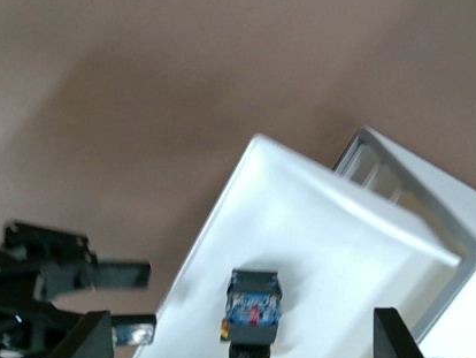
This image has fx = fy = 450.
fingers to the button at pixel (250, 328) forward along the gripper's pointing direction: 4.8 in
